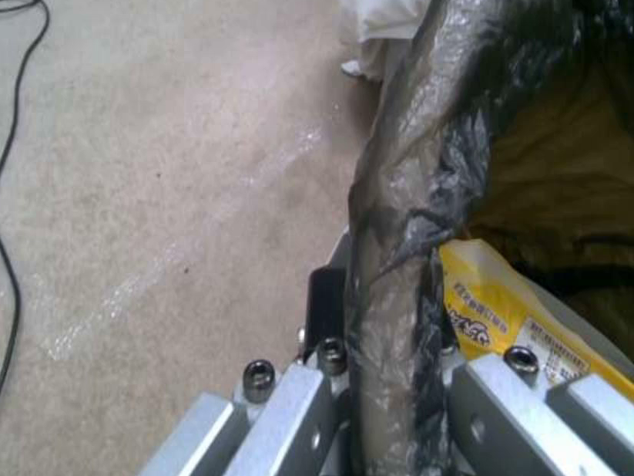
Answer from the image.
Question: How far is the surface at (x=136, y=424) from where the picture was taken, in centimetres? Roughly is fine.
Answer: It's roughly 44cm from the lens.

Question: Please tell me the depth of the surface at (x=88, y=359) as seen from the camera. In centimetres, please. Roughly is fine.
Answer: Close to 48cm.

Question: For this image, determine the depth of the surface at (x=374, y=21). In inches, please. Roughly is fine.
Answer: About 22in.

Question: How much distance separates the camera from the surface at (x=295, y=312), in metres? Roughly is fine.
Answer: 0.53m.

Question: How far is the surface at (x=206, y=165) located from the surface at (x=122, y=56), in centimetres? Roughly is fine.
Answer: 36cm

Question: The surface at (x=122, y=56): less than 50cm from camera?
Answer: nope

